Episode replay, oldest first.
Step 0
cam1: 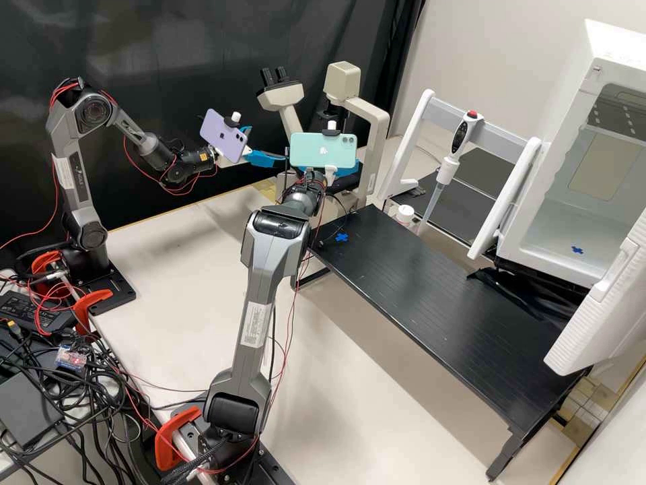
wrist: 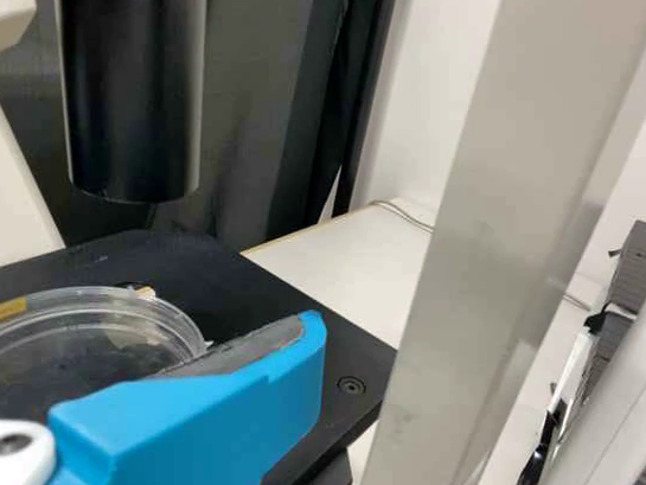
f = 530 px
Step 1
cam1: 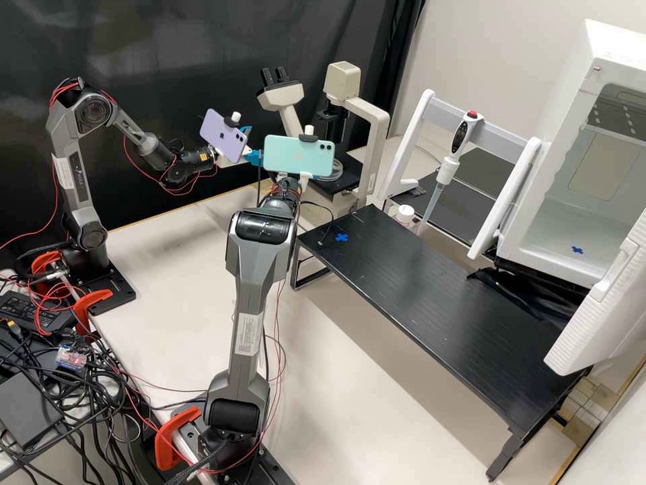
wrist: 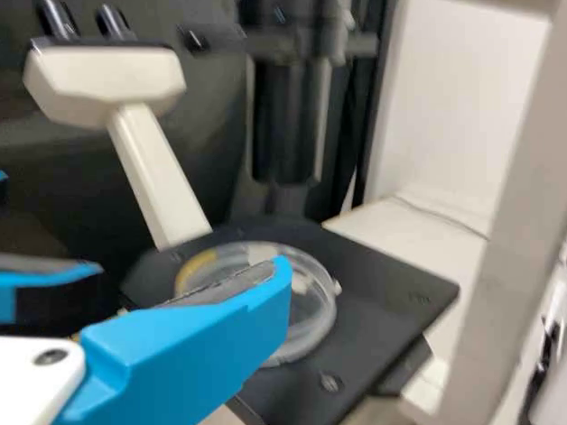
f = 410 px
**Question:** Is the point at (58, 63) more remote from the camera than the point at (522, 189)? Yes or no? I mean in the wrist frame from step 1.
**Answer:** Yes

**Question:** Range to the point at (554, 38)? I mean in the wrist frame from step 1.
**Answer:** 13.4cm

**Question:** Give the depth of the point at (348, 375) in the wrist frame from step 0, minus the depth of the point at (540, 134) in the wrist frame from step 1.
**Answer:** 9.8cm

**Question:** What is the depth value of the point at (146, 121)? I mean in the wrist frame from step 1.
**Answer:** 36.4cm

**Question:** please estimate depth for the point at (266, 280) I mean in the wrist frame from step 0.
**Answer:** 30.3cm

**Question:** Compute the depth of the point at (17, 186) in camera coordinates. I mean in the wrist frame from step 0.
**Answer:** 30.1cm

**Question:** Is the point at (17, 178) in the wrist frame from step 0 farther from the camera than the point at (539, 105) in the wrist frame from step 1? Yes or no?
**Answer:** Yes

